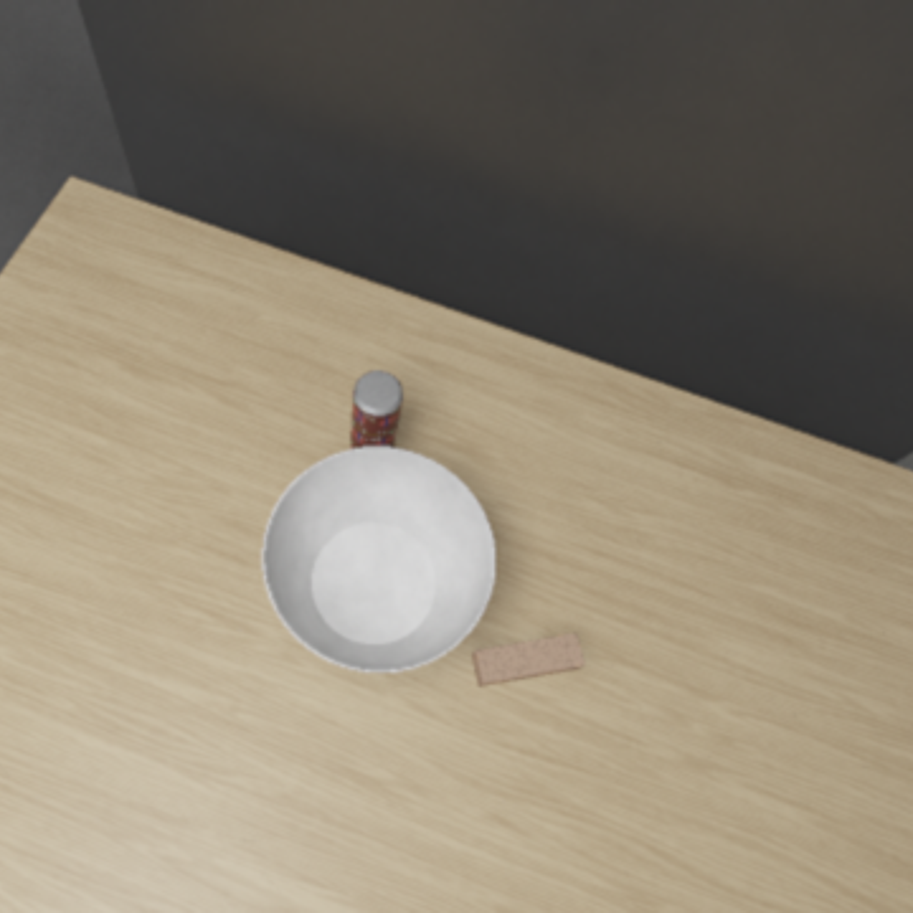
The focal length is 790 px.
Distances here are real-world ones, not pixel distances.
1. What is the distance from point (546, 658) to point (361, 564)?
22.3 centimeters.
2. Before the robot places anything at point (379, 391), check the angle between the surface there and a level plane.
0°.
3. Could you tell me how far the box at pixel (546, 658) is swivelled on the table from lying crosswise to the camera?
12°.
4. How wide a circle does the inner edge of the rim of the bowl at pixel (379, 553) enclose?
22.6 centimeters.
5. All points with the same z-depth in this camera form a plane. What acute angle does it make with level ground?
26°.
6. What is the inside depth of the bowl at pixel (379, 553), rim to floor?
10.8 centimeters.
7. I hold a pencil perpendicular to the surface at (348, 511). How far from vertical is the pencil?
60°.
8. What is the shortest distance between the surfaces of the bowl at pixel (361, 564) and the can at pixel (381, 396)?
2.8 centimeters.
